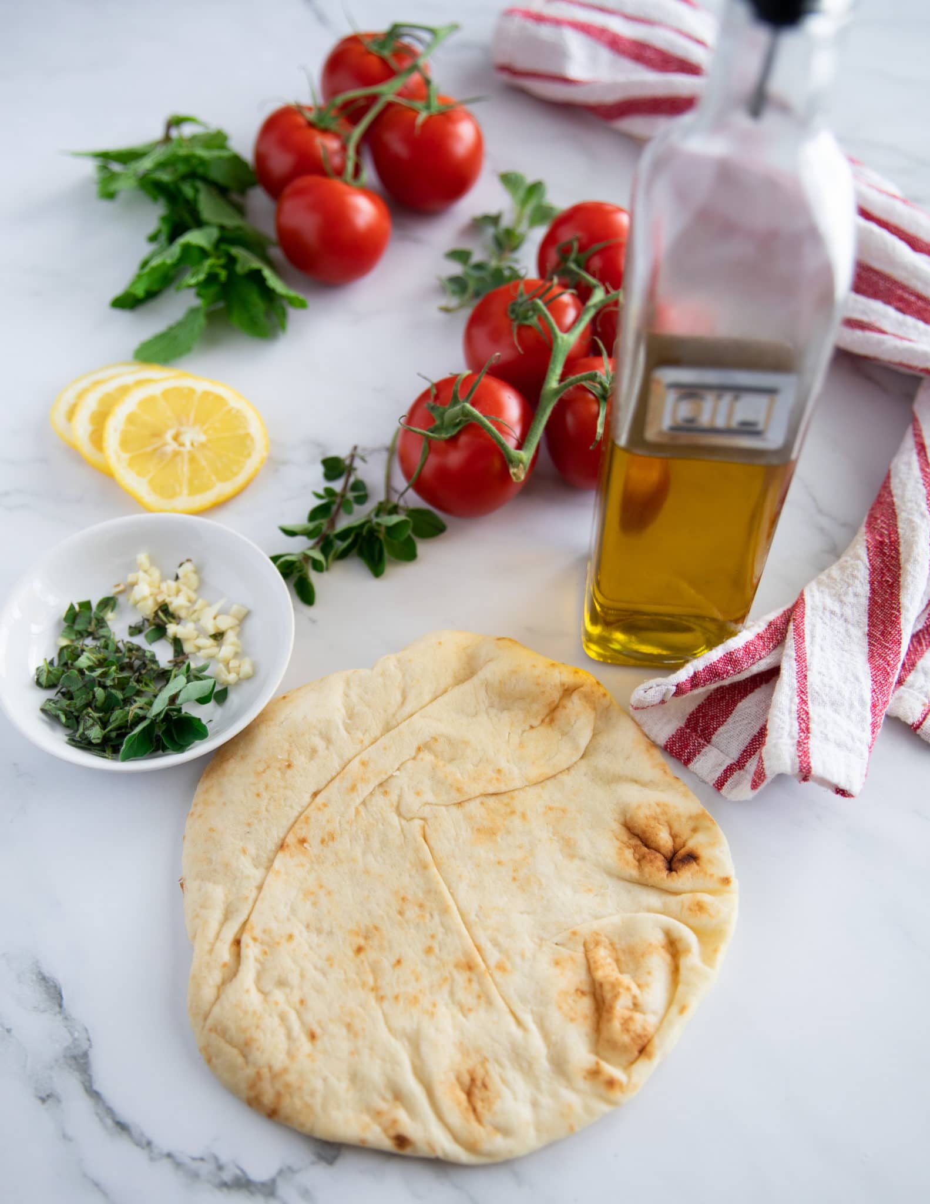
the flatbread @ (x=447, y=902) further from lens than the lemon slice @ (x=184, y=443)
Answer:
no
Any idea how far the flatbread @ (x=447, y=902) is from the red tomato @ (x=468, y=450)?
Answer:
around 6.6 inches
Guess how far the kitchen towel @ (x=815, y=658) is from the lens.
Answer:
around 20.6 inches
What distance separates the red tomato @ (x=468, y=450) from the camera?
Answer:
around 21.7 inches
